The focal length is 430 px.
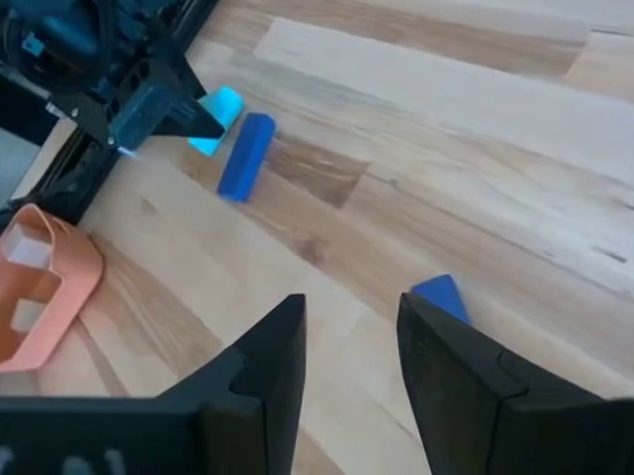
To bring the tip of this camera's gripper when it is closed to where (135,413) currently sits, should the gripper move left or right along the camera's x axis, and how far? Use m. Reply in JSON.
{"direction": "left", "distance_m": 0.024}

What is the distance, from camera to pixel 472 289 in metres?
0.247

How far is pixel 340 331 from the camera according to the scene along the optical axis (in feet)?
0.916

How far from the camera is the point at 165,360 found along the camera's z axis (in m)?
0.348

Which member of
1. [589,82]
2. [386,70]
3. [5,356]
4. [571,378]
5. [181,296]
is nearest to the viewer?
[571,378]

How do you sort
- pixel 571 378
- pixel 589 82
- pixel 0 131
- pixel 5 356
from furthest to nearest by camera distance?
pixel 0 131 > pixel 5 356 > pixel 589 82 > pixel 571 378

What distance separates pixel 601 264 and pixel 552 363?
5.7 cm

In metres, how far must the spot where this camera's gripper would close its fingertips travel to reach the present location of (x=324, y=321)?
0.182

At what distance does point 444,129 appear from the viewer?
0.945 ft

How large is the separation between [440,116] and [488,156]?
0.153ft

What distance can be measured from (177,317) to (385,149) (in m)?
0.217

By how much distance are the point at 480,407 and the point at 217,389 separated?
0.131 feet

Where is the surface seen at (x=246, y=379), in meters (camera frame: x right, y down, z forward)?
(-0.011, 0.021, 0.063)

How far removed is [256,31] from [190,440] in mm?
453

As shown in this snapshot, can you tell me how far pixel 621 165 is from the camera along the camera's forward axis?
22.9 centimetres

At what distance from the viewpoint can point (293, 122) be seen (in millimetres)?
361

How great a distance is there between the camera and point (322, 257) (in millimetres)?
304

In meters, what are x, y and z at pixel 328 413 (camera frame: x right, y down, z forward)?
(0.007, 0.110, 0.265)

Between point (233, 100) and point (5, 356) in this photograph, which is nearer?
point (233, 100)

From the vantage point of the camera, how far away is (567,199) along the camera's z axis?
23.6 centimetres

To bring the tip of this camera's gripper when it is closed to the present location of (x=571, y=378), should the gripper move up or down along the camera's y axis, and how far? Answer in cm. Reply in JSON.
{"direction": "down", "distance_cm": 5.0}

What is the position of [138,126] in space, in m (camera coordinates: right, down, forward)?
(-0.114, -0.071, 0.270)

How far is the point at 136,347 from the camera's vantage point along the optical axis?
0.370 metres

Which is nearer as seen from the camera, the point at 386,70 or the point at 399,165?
the point at 399,165

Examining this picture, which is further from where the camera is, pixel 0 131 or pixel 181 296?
pixel 0 131

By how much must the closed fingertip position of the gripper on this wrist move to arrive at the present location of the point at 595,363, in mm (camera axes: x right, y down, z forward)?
(126, 42, 98)

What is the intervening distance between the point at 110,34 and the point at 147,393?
27.1cm
